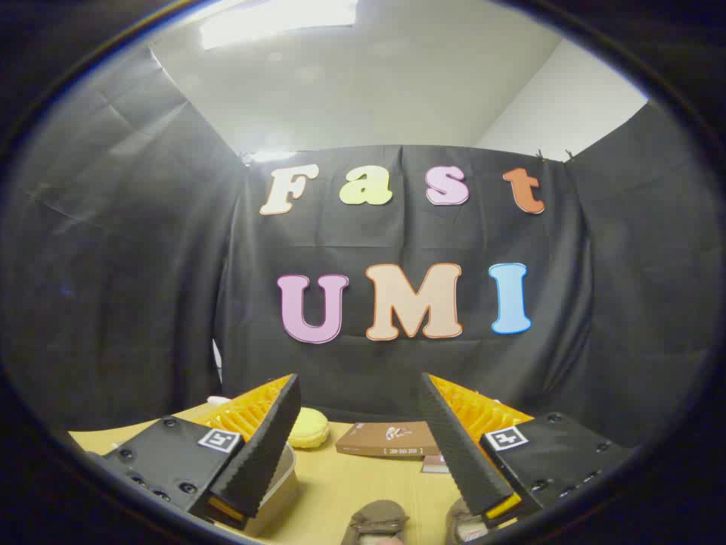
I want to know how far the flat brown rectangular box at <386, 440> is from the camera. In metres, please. 0.496 metres.
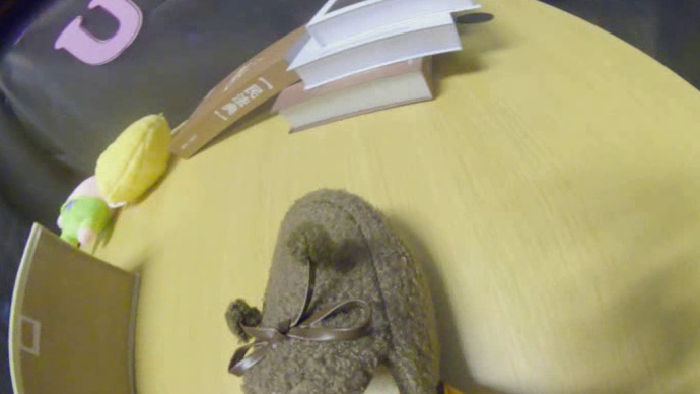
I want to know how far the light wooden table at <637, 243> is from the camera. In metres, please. 0.148 metres.
